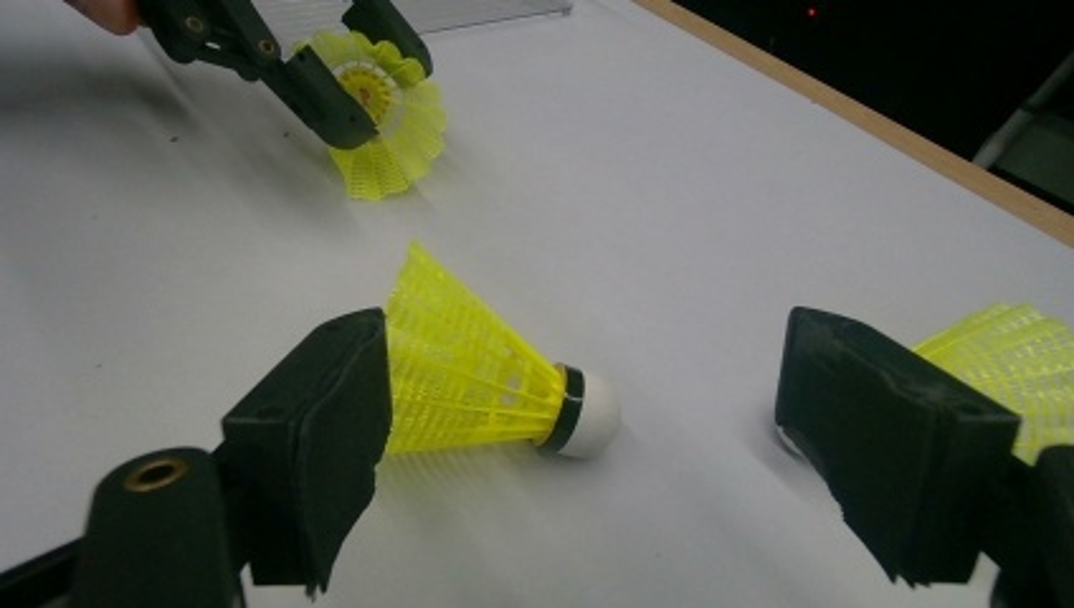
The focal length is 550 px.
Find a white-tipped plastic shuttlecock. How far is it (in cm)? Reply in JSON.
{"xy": [381, 79], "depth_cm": 23.0}
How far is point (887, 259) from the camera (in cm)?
28.0
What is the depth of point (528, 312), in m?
0.215
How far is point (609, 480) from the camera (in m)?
0.174
